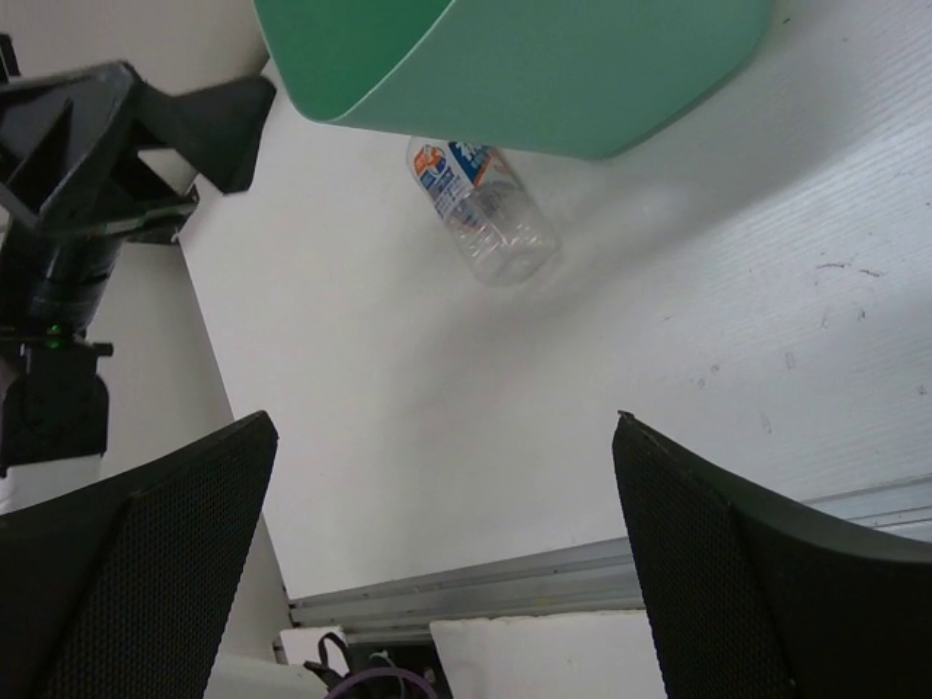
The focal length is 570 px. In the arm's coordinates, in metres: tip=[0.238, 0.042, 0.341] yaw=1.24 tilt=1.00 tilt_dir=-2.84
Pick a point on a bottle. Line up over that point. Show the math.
Bottle: at (500, 229)
Where the gripper would land: (782, 334)
Offset right in the image ≈ -0.236 m
Offset up in the image ≈ 0.080 m
Image right, in the arm's axes = (cos(yaw), sin(yaw)) = (cos(1.24), sin(1.24)) = (0.325, 0.946)
Image up, in the arm's axes = (-sin(yaw), cos(yaw)) = (-0.946, 0.325)
Move = offset right × image right + offset up × image up = -0.236 × (0.325, 0.946) + 0.080 × (-0.946, 0.325) = (-0.152, -0.197) m
Goal = tip + move = (0.238, 0.042) + (-0.152, -0.197) = (0.086, -0.155) m
Distance to move = √((-0.152)² + (-0.197)²) = 0.249 m
Already lined up (within 0.02 m)? 0.249 ≥ 0.02, so no
